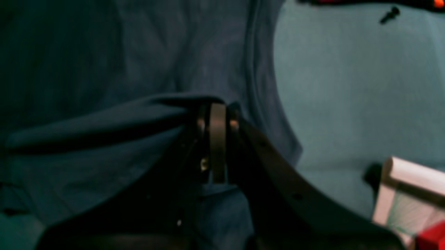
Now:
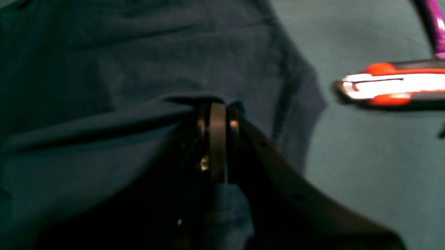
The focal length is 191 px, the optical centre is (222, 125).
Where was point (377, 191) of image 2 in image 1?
[321, 64]
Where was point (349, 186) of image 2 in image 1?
[299, 62]
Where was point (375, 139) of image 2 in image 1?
[322, 28]
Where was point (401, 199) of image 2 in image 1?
[342, 68]
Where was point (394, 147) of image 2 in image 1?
[337, 32]
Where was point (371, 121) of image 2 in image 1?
[319, 15]
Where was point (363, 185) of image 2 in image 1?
[311, 60]
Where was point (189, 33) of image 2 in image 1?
out of view
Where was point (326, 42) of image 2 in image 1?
out of view
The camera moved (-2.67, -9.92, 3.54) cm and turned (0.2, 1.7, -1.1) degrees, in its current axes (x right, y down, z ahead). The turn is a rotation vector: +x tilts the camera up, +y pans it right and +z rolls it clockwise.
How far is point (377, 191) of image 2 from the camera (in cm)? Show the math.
In image 1: (321, 64)
Lens distortion: small
Corrected for the turn = (321, 64) rotated by (-0.2, -1.7, 1.1) degrees = (315, 67)
Shift in y = 67 - 191 = -124 px
Pixels from centre = 67 - 125 = -58 px
Depth = (focal length * move down - pixels from centre * move ahead) / shift = (191 * (-9.92) - (-58) * 3.54) / (-124) = (-1894.72 - (-205.32)) / (-124) = -1689.4 / (-124) = 13.6 cm
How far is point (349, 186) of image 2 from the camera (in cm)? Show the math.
In image 1: (299, 62)
Lens distortion: small
Corrected for the turn = (299, 62) rotated by (-0.2, -1.7, 1.1) degrees = (294, 65)
Shift in y = 65 - 186 = -121 px
Pixels from centre = 65 - 125 = -60 px
Depth = (focal length * move down - pixels from centre * move ahead) / shift = (191 * (-9.92) - (-60) * 3.54) / (-121) = (-1894.72 - (-212.4)) / (-121) = -1682.32 / (-121) = 13.9 cm
